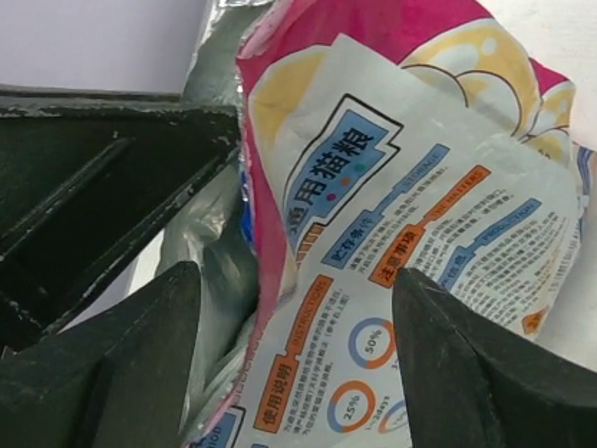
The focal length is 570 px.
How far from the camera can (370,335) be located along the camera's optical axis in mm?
235

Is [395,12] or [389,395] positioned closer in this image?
[395,12]

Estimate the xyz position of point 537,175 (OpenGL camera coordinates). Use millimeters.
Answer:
(97, 19, -226)

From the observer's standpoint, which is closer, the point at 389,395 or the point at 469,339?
the point at 469,339

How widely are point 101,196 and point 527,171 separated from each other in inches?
6.31

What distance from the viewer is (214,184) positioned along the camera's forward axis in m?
0.168

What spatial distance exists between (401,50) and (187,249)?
0.088 metres

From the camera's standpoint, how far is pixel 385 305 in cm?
23.1

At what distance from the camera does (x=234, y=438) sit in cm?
22.3

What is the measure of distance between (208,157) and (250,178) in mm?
18

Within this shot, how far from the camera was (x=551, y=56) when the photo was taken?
395mm

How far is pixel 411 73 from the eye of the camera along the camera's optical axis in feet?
0.567

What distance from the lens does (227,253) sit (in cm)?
17.5

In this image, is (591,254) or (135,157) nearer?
(135,157)

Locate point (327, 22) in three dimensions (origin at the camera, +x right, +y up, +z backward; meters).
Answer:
(0.008, 0.054, -0.150)

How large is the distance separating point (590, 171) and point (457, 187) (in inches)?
7.89

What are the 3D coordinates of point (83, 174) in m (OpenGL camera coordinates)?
(-0.056, 0.013, -0.147)

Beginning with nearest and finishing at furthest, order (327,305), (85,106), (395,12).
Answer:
(85,106)
(395,12)
(327,305)

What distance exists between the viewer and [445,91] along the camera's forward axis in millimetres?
181

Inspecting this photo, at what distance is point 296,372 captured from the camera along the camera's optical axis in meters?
0.223

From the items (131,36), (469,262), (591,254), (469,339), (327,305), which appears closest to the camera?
(469,339)

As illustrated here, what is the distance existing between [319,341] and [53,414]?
0.541 feet

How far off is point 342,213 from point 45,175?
95 mm
